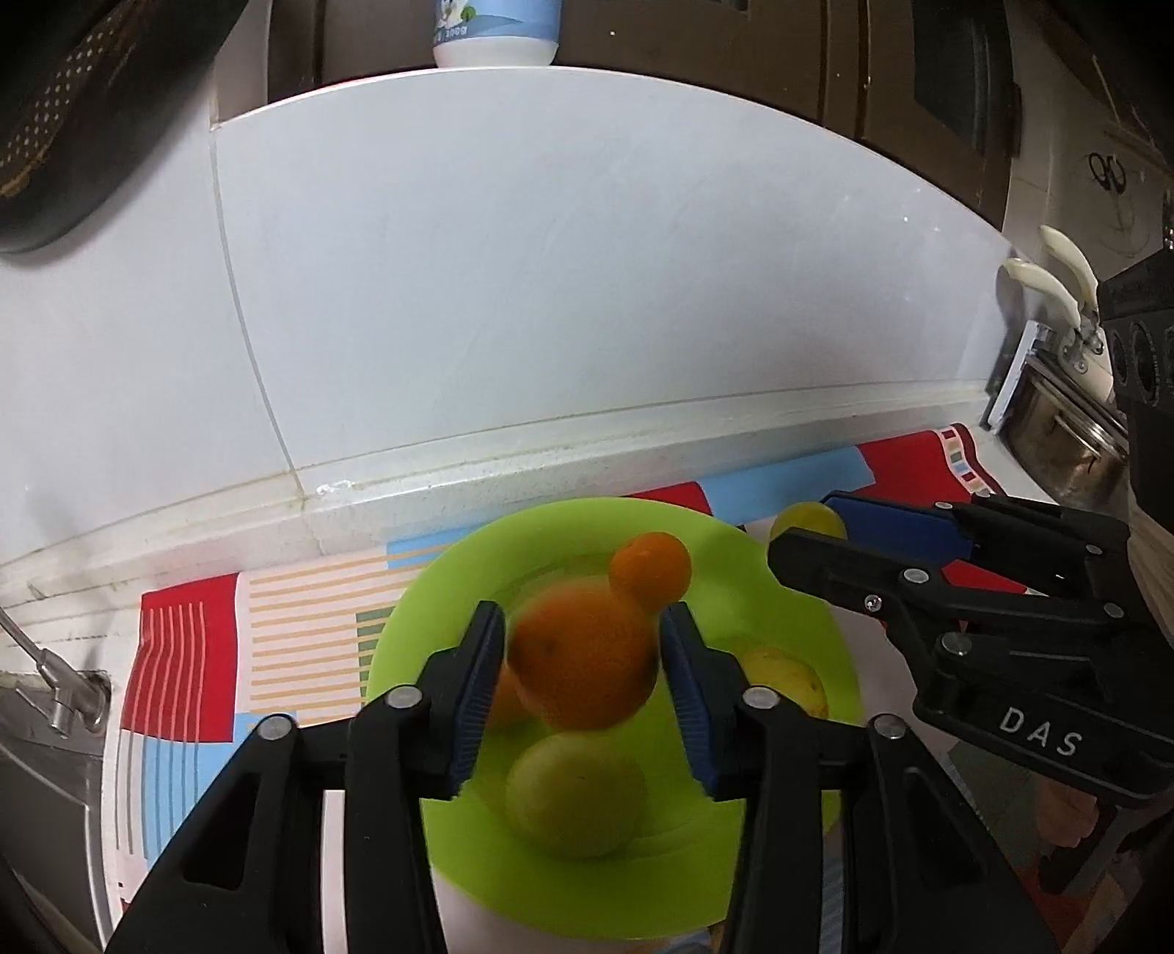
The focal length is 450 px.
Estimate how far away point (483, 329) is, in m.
0.202
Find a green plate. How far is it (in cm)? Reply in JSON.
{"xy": [670, 879], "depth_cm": 12.0}
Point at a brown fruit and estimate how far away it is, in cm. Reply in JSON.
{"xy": [507, 710], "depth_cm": 16.4}
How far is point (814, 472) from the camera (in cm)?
30.1
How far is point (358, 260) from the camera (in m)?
0.158
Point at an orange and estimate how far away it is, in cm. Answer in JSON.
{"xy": [580, 654], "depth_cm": 10.0}
